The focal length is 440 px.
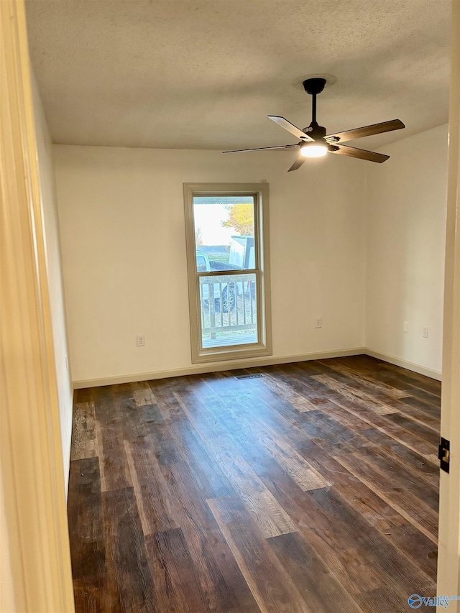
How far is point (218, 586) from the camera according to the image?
1.85 m

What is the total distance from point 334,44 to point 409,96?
118cm

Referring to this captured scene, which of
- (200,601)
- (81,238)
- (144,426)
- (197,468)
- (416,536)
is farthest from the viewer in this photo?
(81,238)

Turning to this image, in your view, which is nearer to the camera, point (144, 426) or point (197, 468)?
point (197, 468)

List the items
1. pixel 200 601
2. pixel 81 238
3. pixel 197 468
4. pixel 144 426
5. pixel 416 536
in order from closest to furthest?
1. pixel 200 601
2. pixel 416 536
3. pixel 197 468
4. pixel 144 426
5. pixel 81 238

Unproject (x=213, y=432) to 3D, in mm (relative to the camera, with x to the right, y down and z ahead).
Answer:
(-124, 971, 3377)

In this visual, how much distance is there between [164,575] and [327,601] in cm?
70

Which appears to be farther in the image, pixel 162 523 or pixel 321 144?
pixel 321 144

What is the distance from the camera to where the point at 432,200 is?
14.3 ft

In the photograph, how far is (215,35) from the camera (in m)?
2.20

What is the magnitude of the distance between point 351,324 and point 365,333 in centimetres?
22

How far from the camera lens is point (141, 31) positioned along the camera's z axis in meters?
2.13

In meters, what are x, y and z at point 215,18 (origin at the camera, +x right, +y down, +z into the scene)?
(-0.07, -1.34, 2.04)

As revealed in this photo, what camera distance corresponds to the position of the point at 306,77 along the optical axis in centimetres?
279

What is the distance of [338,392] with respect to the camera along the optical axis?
4.20m

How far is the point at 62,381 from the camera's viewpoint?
2.99 meters

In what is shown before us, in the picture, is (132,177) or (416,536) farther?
(132,177)

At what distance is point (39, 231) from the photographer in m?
0.68

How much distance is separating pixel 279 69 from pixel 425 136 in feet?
7.82

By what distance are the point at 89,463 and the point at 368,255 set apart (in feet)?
13.1

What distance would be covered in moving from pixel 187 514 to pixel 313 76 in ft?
8.88

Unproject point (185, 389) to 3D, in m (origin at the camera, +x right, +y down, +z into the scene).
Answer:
(-0.45, 0.84, 4.42)

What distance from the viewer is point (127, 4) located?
6.23 feet
